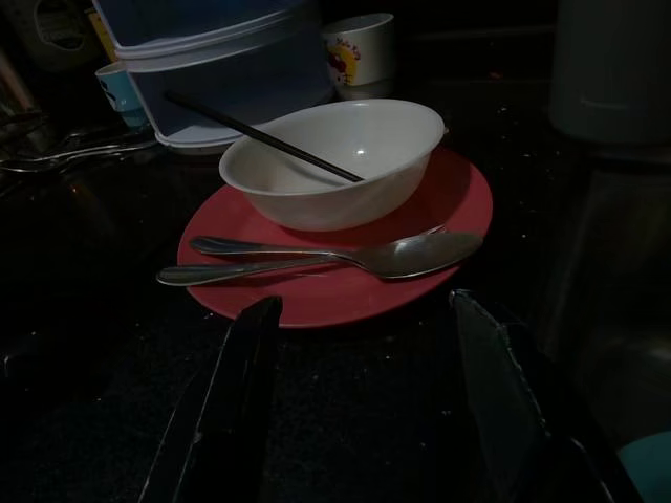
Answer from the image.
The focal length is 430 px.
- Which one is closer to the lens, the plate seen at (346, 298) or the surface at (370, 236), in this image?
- The plate seen at (346, 298) is the nearer one.
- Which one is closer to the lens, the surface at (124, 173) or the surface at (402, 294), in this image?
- The surface at (402, 294) is the nearer one.
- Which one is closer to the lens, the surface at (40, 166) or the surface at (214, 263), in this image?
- The surface at (214, 263) is the nearer one.
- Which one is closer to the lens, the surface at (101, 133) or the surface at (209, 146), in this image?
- The surface at (209, 146) is the nearer one.
